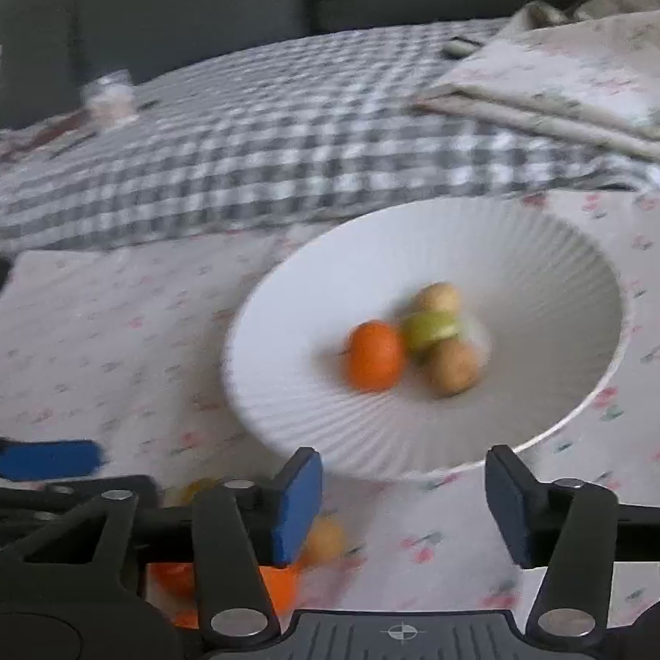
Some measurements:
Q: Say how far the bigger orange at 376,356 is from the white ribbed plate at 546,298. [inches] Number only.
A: 4.0
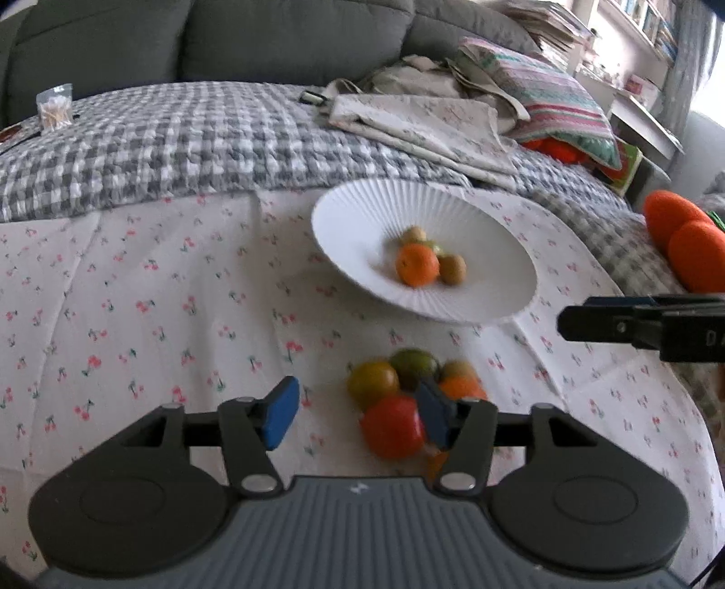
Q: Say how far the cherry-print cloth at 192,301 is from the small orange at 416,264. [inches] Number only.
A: 7.1
